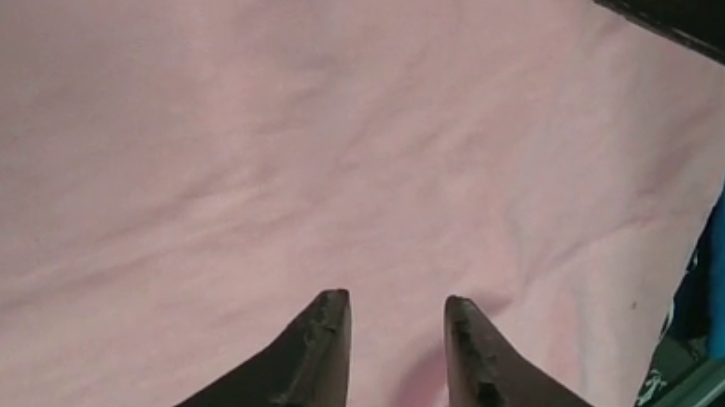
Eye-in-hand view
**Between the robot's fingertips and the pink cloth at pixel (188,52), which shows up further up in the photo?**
the pink cloth at pixel (188,52)

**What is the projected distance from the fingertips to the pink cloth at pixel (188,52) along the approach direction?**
~79 mm

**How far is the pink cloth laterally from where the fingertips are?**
58 mm to the left

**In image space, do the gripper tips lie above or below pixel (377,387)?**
above

